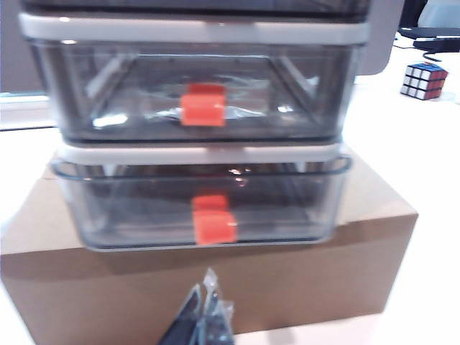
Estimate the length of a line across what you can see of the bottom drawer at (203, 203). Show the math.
Real size ≈ 13.4 cm
Edge pixels: (69, 205), (338, 201)
Apparent size = √((338 − 69)² + (205 − 201)²) = 269 px
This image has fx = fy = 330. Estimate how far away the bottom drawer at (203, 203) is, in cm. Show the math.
Distance = focal length × real size / apparent size = 330 × 13.4 / 269 = 16.4 cm
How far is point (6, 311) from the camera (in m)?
0.23
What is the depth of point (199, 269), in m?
0.19
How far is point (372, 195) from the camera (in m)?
0.21
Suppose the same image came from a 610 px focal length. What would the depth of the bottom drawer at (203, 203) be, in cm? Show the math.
Distance = focal length × real size / apparent size = 610 × 13.4 / 269 = 30.4 cm
